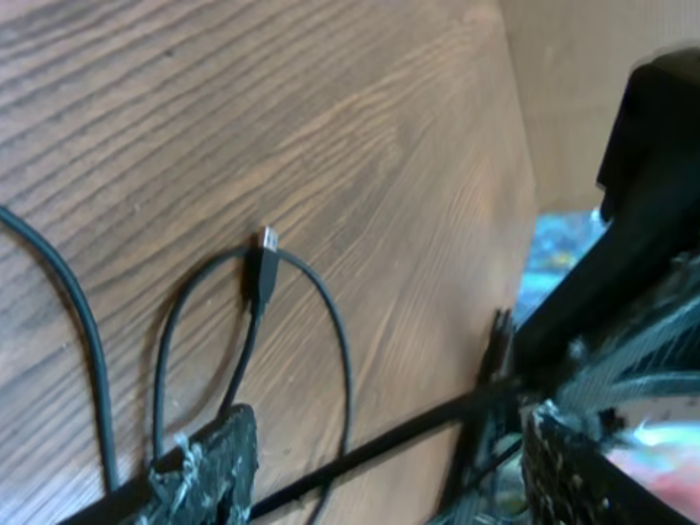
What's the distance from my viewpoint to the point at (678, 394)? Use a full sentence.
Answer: The camera sees the point at (678, 394) at a depth of 107 millimeters.
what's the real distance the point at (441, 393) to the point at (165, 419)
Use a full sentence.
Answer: The segment joining the point at (441, 393) and the point at (165, 419) has a length of 314 millimeters.
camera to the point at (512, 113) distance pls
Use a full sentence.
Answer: The distance between the lens and the point at (512, 113) is 804 millimeters.
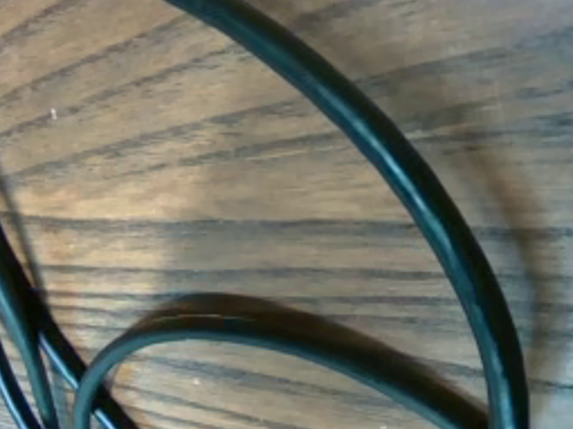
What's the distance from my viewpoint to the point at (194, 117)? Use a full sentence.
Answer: The camera sees the point at (194, 117) at a depth of 109 millimeters.
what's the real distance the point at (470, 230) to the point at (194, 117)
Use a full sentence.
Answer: The segment joining the point at (470, 230) and the point at (194, 117) has a length of 44 millimeters.
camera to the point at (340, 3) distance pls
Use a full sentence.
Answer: The distance between the lens and the point at (340, 3) is 87 millimeters.
